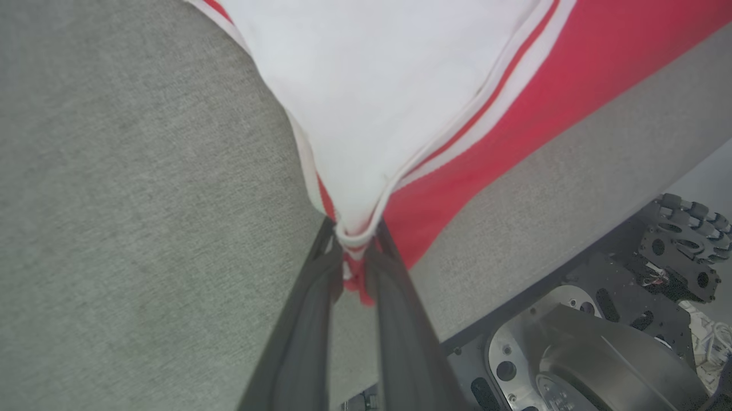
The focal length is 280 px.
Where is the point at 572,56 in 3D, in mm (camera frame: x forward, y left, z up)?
(140, -107, 72)

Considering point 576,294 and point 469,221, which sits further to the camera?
point 576,294

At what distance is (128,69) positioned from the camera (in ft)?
0.415

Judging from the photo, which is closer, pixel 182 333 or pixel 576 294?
pixel 182 333

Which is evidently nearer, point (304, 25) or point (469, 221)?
point (304, 25)

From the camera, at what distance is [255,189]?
0.134 m

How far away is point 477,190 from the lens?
0.504ft

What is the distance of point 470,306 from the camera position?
16.8 cm

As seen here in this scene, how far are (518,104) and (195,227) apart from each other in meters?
0.166

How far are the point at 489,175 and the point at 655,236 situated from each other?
50.3 cm

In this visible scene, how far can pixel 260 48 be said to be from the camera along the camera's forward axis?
128 millimetres

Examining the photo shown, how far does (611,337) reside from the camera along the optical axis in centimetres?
29.8

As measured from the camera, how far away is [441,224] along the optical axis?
149mm

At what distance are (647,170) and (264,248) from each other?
25.4cm

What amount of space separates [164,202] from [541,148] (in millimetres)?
201

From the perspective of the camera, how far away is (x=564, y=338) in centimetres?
33.8

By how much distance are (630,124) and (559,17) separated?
94 millimetres

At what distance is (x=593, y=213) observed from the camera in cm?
17.9

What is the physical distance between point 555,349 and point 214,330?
0.390m

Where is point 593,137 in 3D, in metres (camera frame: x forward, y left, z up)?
(0.168, -0.141, 0.036)

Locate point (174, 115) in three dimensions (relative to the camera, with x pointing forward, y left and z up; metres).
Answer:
(0.128, 0.089, 0.038)
